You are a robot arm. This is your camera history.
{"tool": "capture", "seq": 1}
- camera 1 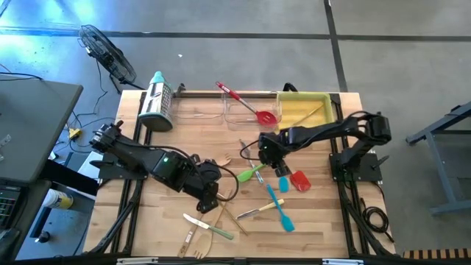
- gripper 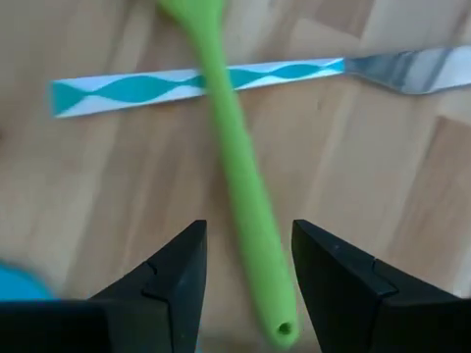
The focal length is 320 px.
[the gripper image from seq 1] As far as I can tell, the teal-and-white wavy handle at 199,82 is 13.0 cm from the camera.
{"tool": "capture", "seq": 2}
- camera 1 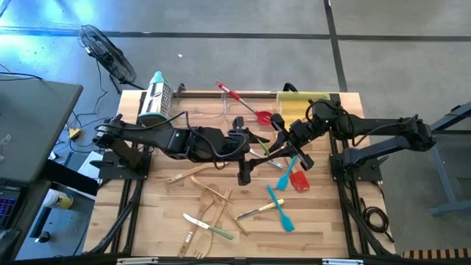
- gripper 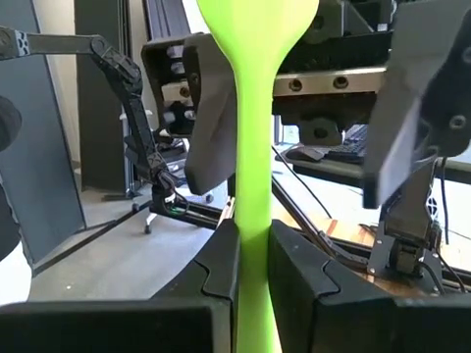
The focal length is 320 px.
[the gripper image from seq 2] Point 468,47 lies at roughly 11.4 cm from the camera.
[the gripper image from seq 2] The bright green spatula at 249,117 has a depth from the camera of 9.4 cm.
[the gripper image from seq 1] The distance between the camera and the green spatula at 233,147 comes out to 13.1 cm.
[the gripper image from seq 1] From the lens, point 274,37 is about 13.9 cm away.
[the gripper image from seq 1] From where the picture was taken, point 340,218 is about 14.5 cm away.
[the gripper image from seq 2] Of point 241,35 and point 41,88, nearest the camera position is point 241,35.
